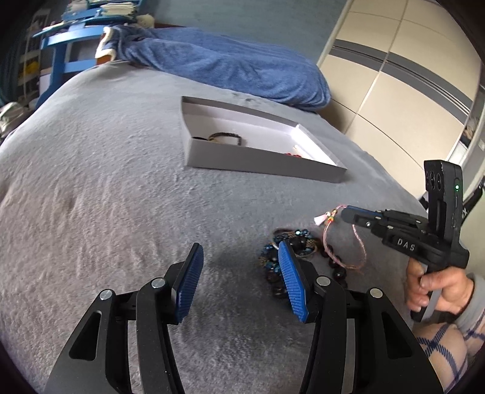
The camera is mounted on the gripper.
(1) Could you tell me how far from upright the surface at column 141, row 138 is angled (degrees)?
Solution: 90°
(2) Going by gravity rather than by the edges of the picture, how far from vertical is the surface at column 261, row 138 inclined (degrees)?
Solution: 88°
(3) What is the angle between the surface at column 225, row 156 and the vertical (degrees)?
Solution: 3°
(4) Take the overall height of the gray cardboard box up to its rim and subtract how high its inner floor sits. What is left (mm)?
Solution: 34 mm
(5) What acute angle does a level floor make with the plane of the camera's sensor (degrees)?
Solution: 52°
